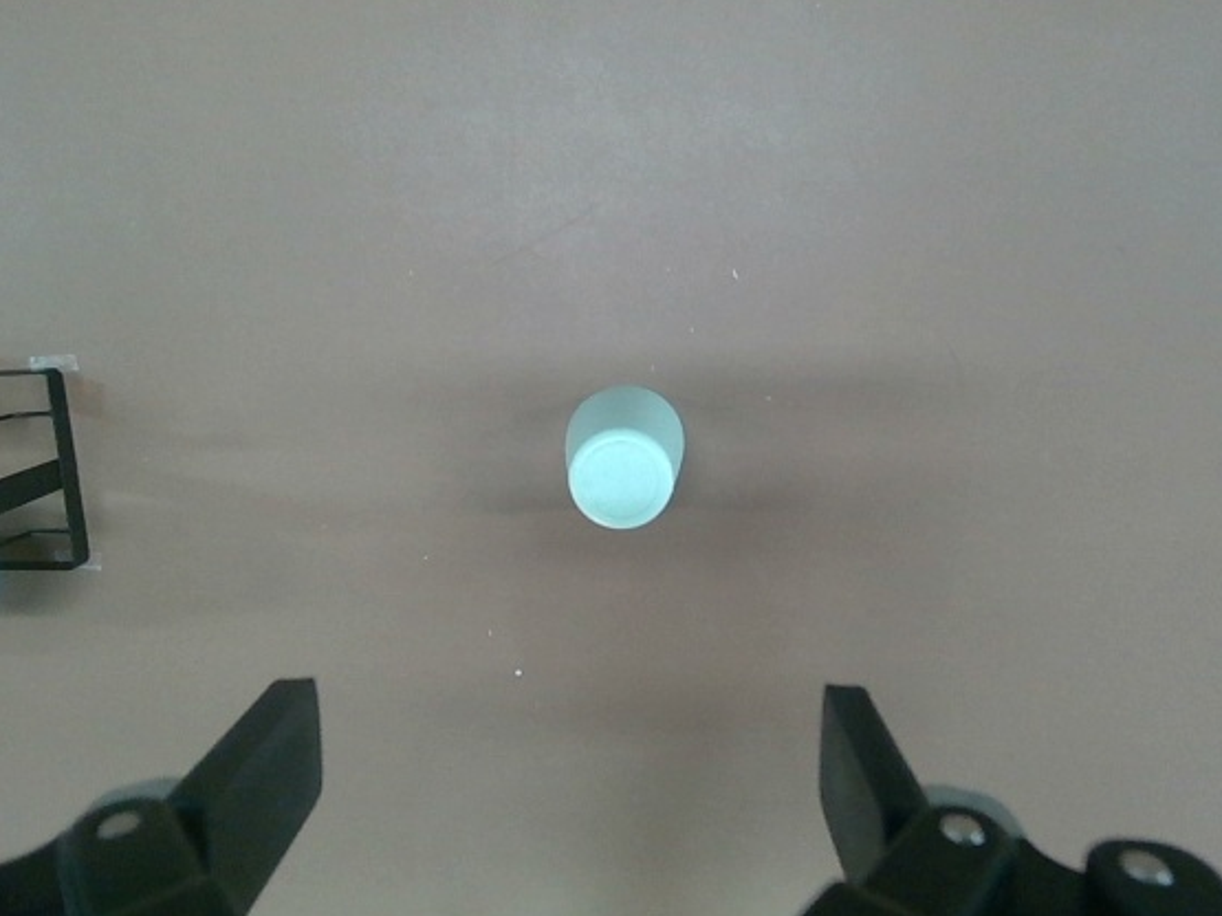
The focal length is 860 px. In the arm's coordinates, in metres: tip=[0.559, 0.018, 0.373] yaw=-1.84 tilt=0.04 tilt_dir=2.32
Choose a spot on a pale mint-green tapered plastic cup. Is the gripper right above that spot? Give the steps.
Pale mint-green tapered plastic cup: at (626, 430)
Where the gripper would land: (622, 418)
Error right in the image: about 0.002 m
Error up in the image: about -0.005 m
Image right, in the arm's axes = (cos(yaw), sin(yaw)) = (cos(-1.84), sin(-1.84)) = (-0.266, -0.964)
Image up, in the arm's axes = (-sin(yaw), cos(yaw)) = (0.964, -0.266)
Move = error right * image right + error up * image up = 0.002 * (-0.266, -0.964) + (-0.005) * (0.964, -0.266) = (-0.005, -0.001) m
Target = tip + move = (0.559, 0.018) + (-0.005, -0.001) = (0.554, 0.017) m
Distance to move = sqrt((-0.005)^2 + (-0.001)^2) = 0.005 m
Lined up (within 0.02 m)? 0.005 < 0.02, so yes
